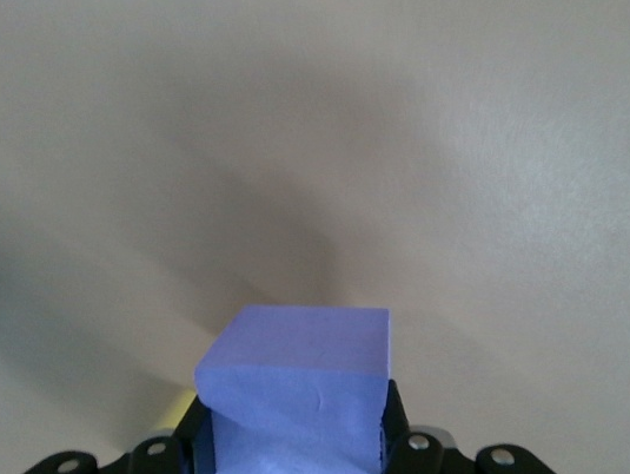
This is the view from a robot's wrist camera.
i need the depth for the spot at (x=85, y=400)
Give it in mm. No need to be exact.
288mm
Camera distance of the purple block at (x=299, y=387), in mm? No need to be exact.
131mm
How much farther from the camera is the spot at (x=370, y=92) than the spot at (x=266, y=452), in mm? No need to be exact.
83mm
